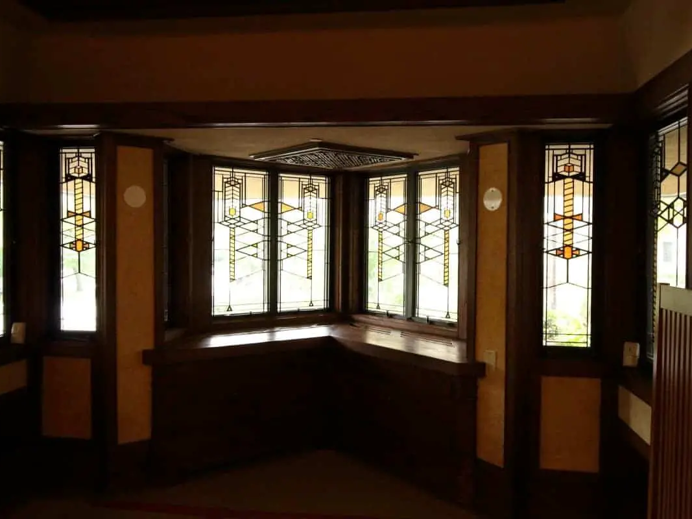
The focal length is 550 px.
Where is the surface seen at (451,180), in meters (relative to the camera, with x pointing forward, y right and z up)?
(3.87, 0.74, 0.56)

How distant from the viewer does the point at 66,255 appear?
3485 mm

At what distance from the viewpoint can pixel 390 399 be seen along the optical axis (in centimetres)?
366

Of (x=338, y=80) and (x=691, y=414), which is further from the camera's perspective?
(x=338, y=80)

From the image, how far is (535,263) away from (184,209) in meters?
2.42

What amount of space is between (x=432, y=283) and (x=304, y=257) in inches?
42.3

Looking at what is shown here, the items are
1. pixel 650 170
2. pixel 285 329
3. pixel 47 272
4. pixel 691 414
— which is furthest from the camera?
pixel 285 329

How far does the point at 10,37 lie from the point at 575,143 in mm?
3245

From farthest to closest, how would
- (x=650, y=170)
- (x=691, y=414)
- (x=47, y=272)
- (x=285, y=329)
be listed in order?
1. (x=285, y=329)
2. (x=47, y=272)
3. (x=650, y=170)
4. (x=691, y=414)

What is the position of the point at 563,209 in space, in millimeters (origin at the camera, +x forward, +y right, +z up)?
(3095, 1224, 280)

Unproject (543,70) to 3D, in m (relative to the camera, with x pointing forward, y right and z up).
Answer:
(2.82, 1.02, 0.97)

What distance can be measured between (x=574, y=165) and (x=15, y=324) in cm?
347

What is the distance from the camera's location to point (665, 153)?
270cm

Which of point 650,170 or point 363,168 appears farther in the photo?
point 363,168

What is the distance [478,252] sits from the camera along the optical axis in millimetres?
3223

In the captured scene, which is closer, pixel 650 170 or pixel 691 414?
pixel 691 414

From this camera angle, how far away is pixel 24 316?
3.38 meters

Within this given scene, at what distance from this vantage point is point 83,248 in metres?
3.46

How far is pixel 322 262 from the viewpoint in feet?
14.8

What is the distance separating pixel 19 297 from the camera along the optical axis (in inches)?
132

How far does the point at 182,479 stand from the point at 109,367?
35.7 inches

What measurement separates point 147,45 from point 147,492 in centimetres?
268

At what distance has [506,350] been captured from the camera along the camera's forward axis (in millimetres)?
3100
